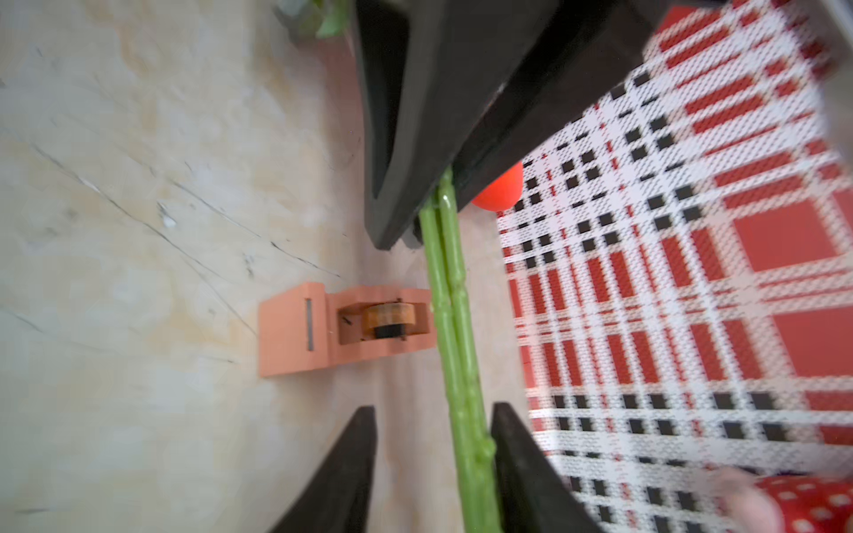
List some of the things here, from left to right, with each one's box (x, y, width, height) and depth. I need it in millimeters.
- green plastic object: [419, 169, 82, 364], 71 mm
- red checkered cloth: [498, 0, 355, 533], 416 mm

